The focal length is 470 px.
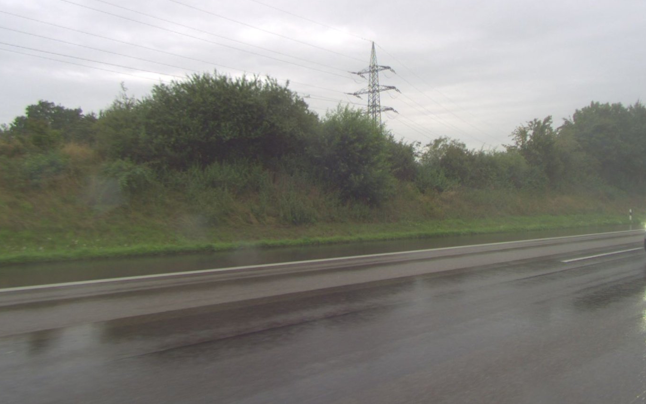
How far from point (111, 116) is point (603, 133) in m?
49.2

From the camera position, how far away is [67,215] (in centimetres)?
1502

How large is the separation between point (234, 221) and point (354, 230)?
5414mm

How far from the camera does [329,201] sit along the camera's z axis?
21351 millimetres

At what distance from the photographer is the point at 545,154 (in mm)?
40459

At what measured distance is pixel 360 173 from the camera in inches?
919

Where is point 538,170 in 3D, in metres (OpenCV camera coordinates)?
(18.35, -2.60, 39.38)

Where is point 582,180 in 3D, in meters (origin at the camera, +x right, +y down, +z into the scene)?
(24.70, -2.00, 43.94)

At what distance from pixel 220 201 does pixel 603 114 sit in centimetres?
4883

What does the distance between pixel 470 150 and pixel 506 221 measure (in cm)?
852

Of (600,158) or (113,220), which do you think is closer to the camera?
(113,220)

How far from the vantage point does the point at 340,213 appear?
21.4 m

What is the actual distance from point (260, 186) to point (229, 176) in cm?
141

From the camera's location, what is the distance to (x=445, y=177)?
30665mm

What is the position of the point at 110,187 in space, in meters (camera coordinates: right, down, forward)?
(-7.62, -0.52, 16.95)

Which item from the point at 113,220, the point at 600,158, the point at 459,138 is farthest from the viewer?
the point at 600,158

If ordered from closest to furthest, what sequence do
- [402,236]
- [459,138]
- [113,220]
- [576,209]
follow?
[113,220] < [402,236] < [459,138] < [576,209]

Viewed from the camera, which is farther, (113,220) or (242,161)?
(242,161)

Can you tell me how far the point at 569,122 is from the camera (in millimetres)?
54769

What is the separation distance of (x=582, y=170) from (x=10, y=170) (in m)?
46.5

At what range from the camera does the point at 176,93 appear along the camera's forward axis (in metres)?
20.5

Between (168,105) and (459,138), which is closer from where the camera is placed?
(168,105)

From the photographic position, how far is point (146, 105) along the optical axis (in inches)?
823
